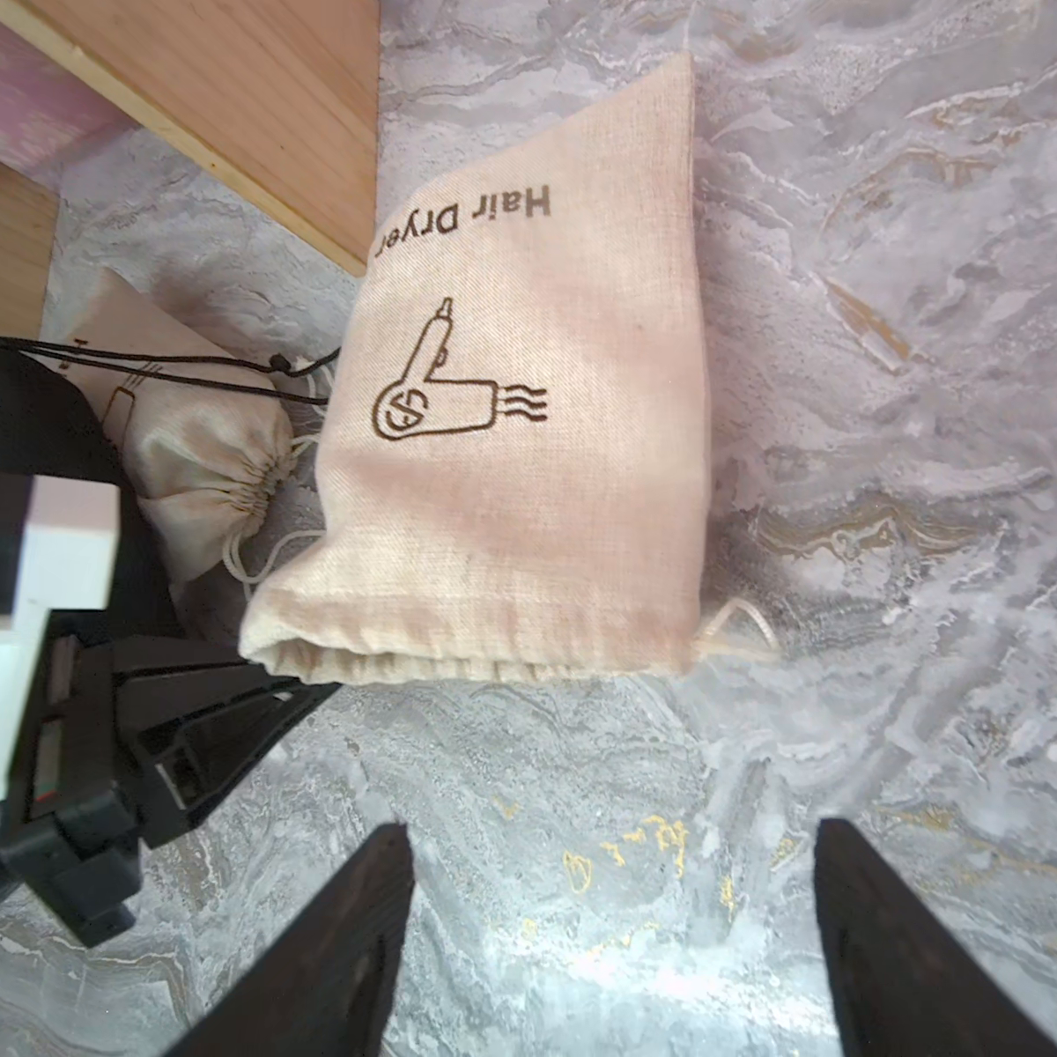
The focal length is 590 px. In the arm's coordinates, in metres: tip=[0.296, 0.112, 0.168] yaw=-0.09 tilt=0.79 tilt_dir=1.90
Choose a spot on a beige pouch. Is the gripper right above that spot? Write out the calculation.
Beige pouch: at (511, 460)
Where the gripper would land: (759, 751)
Gap right in the picture ≈ -0.072 m
Gap up in the picture ≈ 0.099 m
Picture right, in the arm's axes = (cos(yaw), sin(yaw)) = (cos(-0.09), sin(-0.09)) = (0.996, -0.090)
Picture up, in the arm's axes = (-sin(yaw), cos(yaw)) = (0.090, 0.996)
Move = gap right · picture right + gap up · picture up = -0.072 · (0.996, -0.090) + 0.099 · (0.090, 0.996) = (-0.063, 0.105) m
Target = tip + move = (0.296, 0.112) + (-0.063, 0.105) = (0.233, 0.217) m
Length of the move = √((-0.063)² + 0.105²) = 0.122 m
Lined up (within 0.02 m)? 0.122 ≥ 0.02, so no
